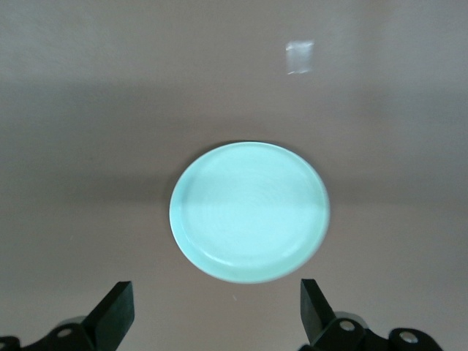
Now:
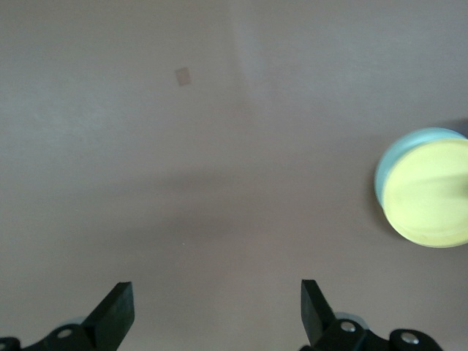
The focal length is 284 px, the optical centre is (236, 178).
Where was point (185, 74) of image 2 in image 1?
[304, 58]
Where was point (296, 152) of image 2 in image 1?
[429, 205]
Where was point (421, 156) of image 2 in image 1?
out of view
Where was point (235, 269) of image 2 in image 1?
[297, 333]
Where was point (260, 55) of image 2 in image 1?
[435, 51]
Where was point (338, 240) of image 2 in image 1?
[436, 314]
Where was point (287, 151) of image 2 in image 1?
[417, 202]
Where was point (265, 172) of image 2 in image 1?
[378, 224]
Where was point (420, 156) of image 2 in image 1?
out of view
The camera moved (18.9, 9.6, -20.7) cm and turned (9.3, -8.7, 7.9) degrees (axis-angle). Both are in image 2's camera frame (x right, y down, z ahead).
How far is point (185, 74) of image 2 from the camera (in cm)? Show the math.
In image 1: (304, 58)
Lens distortion: small
With the camera's turn undone = (304, 58) rotated by (-9.3, 8.7, -7.9) degrees = (332, 94)
Parallax in x = 332 - 185 = 147 px
Pixels from centre = 332 - 236 = 96 px
Depth = (focal length * move right - pixels from centre * move ahead) / parallax = (284 * 18.9 - 96 * (-20.7)) / 147 = (5367.6 - (-1987.2)) / 147 = 7354.8 / 147 = 50.0 cm
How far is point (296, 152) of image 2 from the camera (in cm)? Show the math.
In image 1: (429, 205)
Lens distortion: small
With the camera's turn undone = (429, 205) rotated by (-9.3, 8.7, -7.9) degrees = (511, 225)
Parallax in x = 511 - 296 = 215 px
Pixels from centre = 511 - 236 = 275 px
Depth = (focal length * move right - pixels from centre * move ahead) / parallax = (284 * 18.9 - 275 * (-20.7)) / 215 = (5367.6 - (-5692.5)) / 215 = 11060.1 / 215 = 51.4 cm
